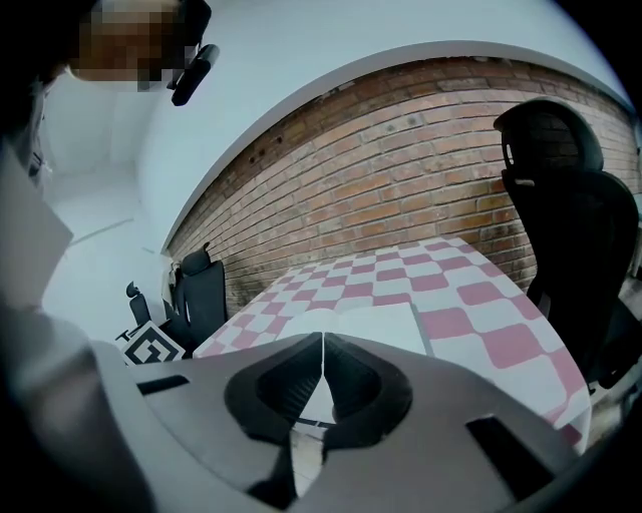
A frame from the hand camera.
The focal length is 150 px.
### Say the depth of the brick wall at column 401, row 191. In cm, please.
50.0 centimeters

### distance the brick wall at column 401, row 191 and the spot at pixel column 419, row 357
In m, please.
0.580 meters

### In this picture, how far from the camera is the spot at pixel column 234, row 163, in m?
0.721 meters

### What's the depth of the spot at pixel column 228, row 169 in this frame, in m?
0.753 meters

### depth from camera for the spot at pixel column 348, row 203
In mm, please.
594 millimeters

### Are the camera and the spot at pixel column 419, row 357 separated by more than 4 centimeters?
yep

